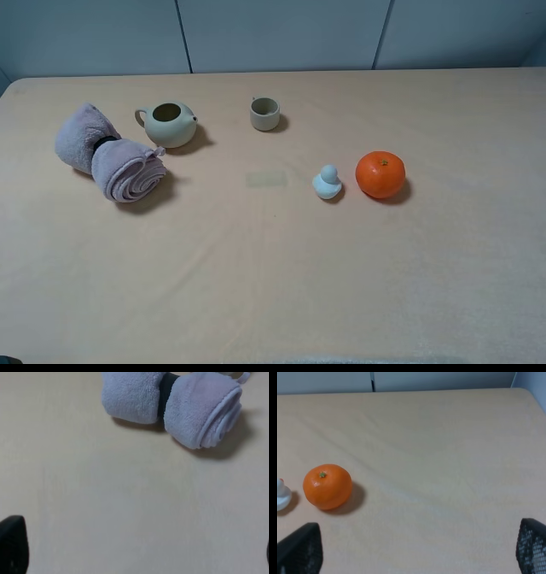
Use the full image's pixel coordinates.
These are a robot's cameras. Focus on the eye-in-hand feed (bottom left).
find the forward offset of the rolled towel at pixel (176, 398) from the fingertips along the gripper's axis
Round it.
about 11 in

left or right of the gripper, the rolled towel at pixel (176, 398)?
right

